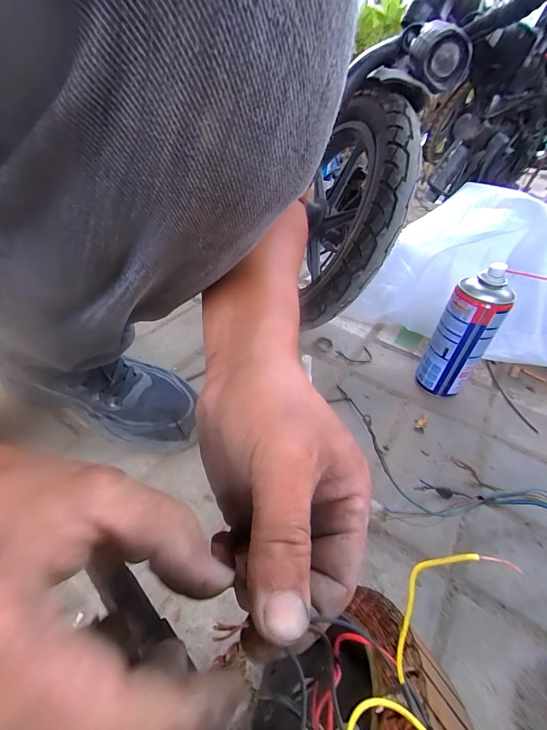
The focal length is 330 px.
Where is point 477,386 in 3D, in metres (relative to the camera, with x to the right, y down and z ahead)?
(0.312, 0.033, 0.506)

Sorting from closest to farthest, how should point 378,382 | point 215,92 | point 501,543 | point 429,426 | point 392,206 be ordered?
point 215,92, point 501,543, point 392,206, point 429,426, point 378,382

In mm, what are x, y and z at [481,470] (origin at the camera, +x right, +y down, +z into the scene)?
(232, 118, 369)

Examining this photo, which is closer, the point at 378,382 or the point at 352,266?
the point at 352,266

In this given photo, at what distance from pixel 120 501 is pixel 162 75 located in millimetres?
127

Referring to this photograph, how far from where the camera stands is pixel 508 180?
3.117 feet

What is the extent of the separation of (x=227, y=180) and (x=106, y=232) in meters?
0.057

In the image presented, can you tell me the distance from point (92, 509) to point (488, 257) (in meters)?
0.630

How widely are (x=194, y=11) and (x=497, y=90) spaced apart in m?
0.793

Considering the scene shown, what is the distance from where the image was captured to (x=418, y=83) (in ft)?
1.210

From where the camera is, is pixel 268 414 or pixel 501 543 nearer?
pixel 268 414

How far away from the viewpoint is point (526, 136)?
84.0 cm

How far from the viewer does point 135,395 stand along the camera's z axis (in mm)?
365

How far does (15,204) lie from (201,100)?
8.0 cm

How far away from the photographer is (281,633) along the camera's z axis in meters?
0.102

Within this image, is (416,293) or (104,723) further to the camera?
(416,293)

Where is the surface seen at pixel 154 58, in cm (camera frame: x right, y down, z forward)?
(-3.2, -8.3, 9.0)

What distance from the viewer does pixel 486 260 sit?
21.01 inches

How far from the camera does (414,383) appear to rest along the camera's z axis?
0.494 m

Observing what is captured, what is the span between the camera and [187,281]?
0.195 metres

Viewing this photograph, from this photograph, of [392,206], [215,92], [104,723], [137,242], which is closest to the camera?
[104,723]

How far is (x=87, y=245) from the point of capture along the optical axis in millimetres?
143

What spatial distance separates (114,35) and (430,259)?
0.593m
